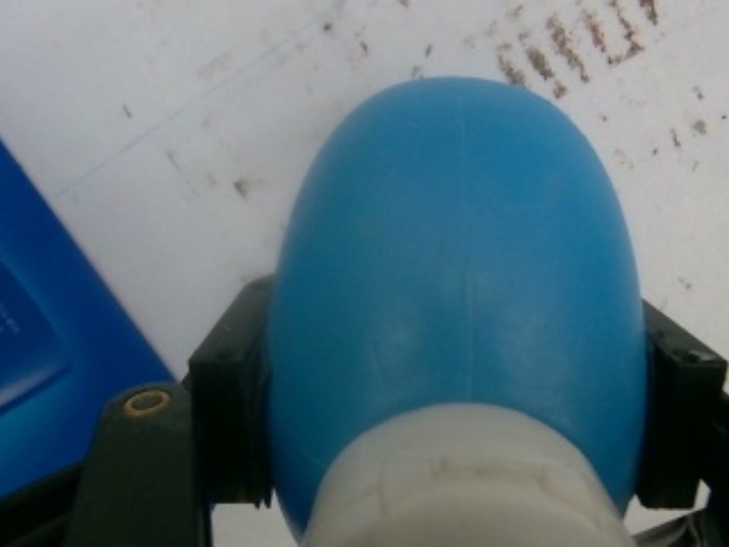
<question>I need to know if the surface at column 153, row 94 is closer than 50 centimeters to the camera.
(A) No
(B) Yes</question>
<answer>B</answer>
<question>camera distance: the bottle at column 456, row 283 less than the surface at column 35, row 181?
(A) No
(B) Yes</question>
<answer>B</answer>
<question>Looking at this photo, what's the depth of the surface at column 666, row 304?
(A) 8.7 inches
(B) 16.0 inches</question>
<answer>A</answer>
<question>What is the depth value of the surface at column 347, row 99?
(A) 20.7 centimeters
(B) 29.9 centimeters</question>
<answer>A</answer>
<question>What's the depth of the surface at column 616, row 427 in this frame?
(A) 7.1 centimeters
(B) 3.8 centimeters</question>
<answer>A</answer>
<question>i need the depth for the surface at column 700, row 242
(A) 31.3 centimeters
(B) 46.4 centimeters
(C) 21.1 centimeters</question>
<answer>C</answer>
